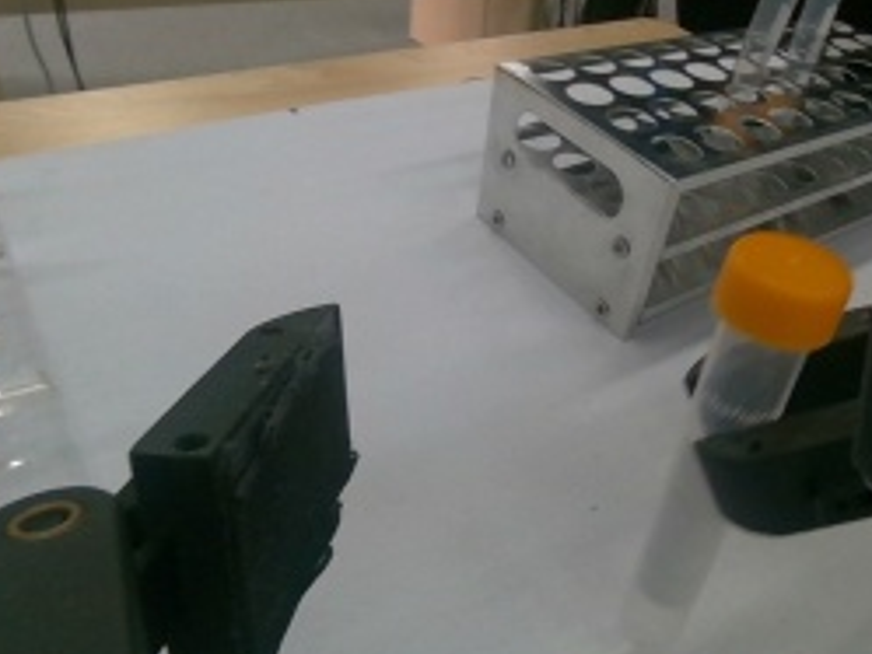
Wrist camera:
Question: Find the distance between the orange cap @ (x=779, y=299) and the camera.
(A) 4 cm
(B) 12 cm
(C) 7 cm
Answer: (B)

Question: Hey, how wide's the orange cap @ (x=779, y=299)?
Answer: 2 cm

